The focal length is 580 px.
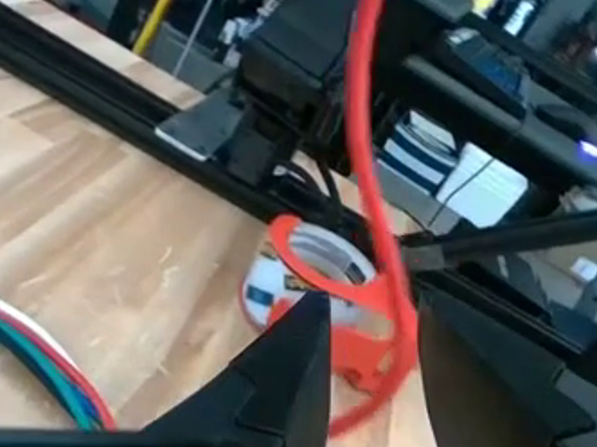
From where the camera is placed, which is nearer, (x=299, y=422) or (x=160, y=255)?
(x=299, y=422)

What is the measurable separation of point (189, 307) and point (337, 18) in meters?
0.240

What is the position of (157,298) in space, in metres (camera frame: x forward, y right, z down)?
(0.373, -0.090, 0.048)

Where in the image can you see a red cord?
(360,105)

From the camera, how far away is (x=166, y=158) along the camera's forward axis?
1.645 ft

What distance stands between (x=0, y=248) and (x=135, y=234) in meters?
0.093

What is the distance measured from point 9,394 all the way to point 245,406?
9.95 inches

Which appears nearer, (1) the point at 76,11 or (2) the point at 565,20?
(1) the point at 76,11

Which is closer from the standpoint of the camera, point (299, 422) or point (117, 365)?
point (299, 422)

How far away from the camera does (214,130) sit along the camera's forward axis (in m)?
0.547

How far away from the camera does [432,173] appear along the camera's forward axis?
3.144 meters

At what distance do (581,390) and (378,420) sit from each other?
33.6 centimetres

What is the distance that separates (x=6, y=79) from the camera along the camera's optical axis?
0.489 m

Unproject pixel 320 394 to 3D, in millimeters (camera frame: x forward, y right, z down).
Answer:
(84, 3, 25)

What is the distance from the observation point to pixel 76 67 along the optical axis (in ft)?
1.764

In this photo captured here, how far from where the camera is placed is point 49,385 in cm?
27.9

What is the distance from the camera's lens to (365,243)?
20.38 inches

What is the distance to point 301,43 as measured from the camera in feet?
1.441
